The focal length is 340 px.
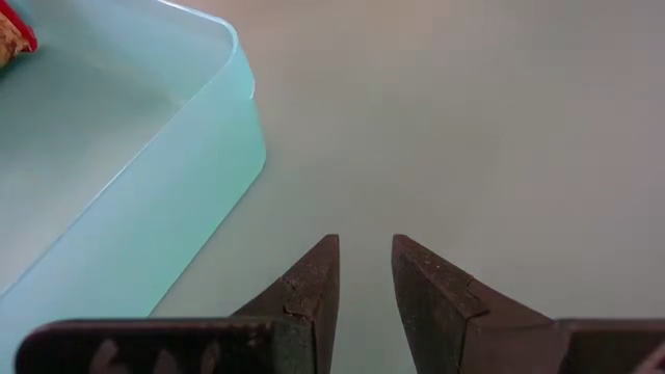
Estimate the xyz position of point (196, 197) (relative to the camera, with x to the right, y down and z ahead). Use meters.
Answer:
(-0.053, 0.003, 0.128)

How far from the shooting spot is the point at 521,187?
146 mm

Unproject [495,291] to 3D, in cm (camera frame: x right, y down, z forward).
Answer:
(3.3, 2.1, 6.8)

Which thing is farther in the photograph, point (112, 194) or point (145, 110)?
point (145, 110)

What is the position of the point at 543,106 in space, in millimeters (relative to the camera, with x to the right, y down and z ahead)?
(102, -41, 163)

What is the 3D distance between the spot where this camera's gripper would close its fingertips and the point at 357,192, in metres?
0.05

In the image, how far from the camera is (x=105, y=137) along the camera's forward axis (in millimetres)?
188

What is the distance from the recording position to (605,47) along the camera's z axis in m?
0.17

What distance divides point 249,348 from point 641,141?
7.40 inches

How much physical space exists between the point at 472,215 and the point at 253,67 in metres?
0.15

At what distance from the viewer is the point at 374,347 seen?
4.89 inches

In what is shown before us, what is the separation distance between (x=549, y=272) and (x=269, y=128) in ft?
0.47

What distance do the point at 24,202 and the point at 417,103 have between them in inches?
8.30

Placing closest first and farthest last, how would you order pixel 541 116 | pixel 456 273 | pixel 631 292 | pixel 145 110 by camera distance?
pixel 456 273 → pixel 631 292 → pixel 541 116 → pixel 145 110

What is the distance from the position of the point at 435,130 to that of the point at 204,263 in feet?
0.41

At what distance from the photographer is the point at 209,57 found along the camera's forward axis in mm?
143

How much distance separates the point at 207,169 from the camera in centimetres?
12.4

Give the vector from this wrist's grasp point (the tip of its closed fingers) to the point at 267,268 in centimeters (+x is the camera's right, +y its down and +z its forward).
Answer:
(-3.9, 1.4, 3.3)

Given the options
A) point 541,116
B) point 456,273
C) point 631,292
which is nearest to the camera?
point 456,273

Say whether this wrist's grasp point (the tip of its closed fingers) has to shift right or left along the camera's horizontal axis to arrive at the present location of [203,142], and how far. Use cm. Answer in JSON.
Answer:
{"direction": "left", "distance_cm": 5.6}

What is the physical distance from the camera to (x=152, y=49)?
6.71 inches

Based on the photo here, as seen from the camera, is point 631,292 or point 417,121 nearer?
point 631,292

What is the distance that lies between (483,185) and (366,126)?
2.45 inches

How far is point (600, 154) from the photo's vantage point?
148 mm

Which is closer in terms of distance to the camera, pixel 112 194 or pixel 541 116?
pixel 112 194

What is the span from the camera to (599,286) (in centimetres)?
12.4

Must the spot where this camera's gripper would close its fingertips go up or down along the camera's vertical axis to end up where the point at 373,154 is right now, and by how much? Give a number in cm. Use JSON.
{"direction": "up", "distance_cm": 3.6}
